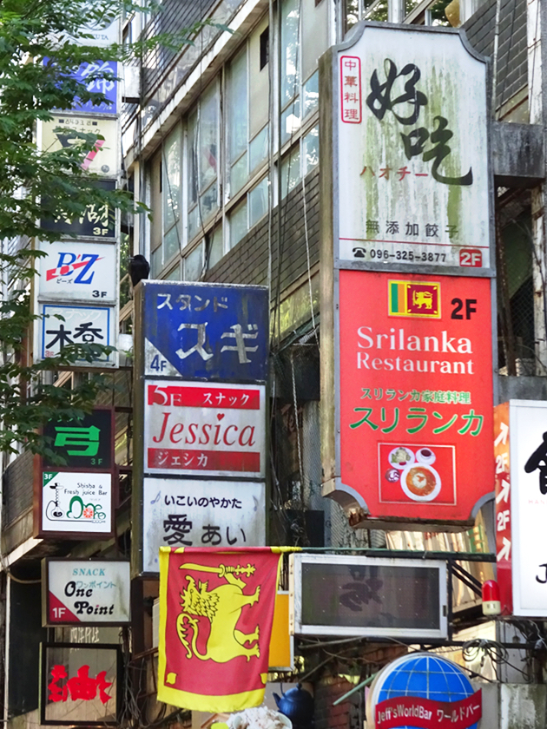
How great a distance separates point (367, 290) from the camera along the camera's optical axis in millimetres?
10070

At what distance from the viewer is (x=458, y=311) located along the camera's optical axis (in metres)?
10.2

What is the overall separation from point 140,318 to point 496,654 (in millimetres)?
5621

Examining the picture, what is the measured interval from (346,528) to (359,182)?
4532mm

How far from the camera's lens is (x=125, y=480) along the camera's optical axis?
1934 centimetres

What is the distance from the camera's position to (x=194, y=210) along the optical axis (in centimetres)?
1941

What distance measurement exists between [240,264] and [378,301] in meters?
7.15

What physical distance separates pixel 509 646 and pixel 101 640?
13308mm

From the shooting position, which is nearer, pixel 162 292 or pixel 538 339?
pixel 538 339

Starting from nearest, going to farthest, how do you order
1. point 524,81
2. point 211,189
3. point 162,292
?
point 524,81 → point 162,292 → point 211,189

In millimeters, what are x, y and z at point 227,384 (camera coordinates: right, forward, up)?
(-485, 14258, -204)

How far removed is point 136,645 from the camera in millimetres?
17844

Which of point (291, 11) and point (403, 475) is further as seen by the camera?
point (291, 11)

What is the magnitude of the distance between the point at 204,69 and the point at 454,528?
10618 millimetres

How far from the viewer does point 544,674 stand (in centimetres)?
1013

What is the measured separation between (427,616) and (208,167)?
33.8 feet

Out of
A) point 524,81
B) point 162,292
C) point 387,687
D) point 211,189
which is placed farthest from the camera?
point 211,189

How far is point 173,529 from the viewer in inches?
539

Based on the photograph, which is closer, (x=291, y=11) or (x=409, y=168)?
(x=409, y=168)

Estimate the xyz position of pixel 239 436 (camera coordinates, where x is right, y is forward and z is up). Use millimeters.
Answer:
(-356, 14195, -753)

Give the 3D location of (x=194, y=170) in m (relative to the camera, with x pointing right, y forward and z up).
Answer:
(-1.12, 19.44, 2.76)

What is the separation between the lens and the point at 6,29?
12.7 meters

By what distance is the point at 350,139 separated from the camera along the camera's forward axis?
1032 centimetres
